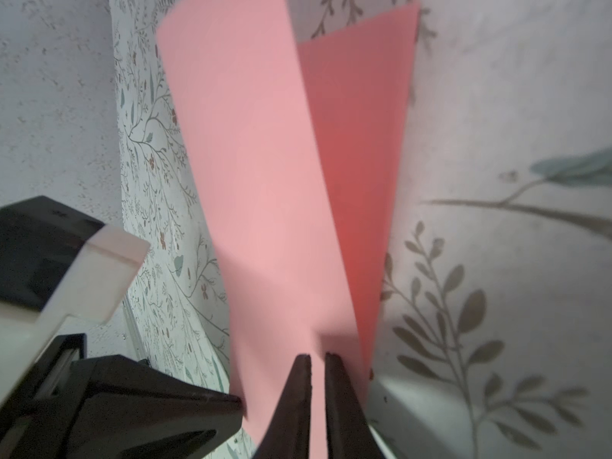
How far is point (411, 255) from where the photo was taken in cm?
6.9

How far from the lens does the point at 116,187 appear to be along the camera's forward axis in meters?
0.495

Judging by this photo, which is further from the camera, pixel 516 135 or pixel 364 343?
pixel 364 343

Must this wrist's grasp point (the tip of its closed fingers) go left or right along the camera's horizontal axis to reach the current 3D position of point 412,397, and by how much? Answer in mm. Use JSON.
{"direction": "right", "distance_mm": 27}

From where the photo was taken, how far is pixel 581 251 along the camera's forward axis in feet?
0.144

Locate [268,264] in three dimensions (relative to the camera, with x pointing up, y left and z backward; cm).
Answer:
(-1.5, 1.7, -11.9)

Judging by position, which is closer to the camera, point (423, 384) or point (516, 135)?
point (516, 135)

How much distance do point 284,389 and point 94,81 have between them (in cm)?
53.4

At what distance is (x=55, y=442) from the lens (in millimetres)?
106

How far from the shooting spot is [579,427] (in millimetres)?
47

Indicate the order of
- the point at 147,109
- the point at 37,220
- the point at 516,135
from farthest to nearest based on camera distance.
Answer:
the point at 147,109 > the point at 37,220 > the point at 516,135

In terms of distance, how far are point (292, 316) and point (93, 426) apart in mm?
94

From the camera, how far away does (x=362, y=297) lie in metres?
0.082

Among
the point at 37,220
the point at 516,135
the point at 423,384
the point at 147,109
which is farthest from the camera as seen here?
the point at 147,109

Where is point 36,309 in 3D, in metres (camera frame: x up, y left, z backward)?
(-0.027, 0.095, -0.098)

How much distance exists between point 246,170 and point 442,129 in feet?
0.258

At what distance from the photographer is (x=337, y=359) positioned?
0.089 m

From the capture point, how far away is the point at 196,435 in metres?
0.153

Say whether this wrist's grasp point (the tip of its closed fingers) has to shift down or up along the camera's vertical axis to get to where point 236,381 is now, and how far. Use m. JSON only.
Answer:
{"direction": "down", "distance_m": 0.041}

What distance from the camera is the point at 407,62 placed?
6.2cm

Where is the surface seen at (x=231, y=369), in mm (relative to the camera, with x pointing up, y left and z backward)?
(-84, 48, -170)

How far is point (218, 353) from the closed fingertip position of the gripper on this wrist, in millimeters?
119

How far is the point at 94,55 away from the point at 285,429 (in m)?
0.545

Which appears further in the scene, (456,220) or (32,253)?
(32,253)

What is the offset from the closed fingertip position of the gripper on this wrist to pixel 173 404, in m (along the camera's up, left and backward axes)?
(-0.037, 0.073, -0.044)

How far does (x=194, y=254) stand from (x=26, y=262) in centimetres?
11.2
